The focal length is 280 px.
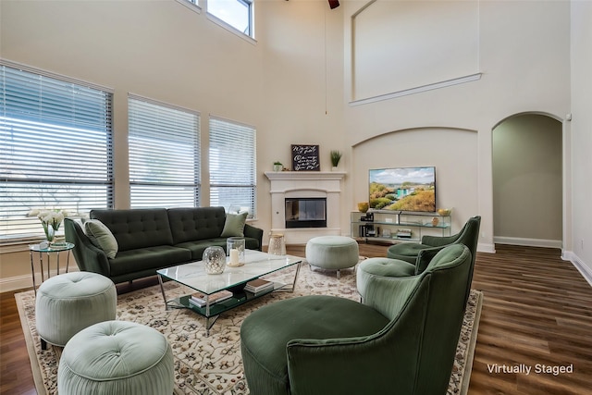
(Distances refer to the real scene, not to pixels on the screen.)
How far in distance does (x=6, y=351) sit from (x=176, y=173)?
10.2 feet

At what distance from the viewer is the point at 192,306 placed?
8.02 ft

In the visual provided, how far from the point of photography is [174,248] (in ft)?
11.8

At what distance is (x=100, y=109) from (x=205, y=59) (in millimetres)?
2092

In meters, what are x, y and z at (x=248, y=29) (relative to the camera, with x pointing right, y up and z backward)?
(-1.04, 3.66, -6.07)

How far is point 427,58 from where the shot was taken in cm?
578

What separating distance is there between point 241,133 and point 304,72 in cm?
218

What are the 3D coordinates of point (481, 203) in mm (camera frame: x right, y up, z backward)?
(3414, -102, -5137)

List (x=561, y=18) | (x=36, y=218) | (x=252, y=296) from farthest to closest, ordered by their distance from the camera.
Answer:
(x=561, y=18), (x=36, y=218), (x=252, y=296)

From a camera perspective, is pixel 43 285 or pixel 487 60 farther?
pixel 487 60

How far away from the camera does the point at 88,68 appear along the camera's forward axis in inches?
146

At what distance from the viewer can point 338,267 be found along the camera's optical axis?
3.61 metres

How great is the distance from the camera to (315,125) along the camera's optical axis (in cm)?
656

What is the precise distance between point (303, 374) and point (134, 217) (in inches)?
134

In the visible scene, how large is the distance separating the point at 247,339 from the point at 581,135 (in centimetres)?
519

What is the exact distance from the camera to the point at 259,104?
6.09m

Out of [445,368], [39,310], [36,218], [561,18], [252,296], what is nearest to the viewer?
[445,368]

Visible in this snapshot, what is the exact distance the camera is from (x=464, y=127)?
5289 mm

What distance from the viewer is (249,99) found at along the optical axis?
5879 mm

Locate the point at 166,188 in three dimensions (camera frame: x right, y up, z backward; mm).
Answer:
(-2150, 153, -4617)

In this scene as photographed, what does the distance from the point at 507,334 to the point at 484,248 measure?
3.34 metres

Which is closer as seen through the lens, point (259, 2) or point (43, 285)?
point (43, 285)
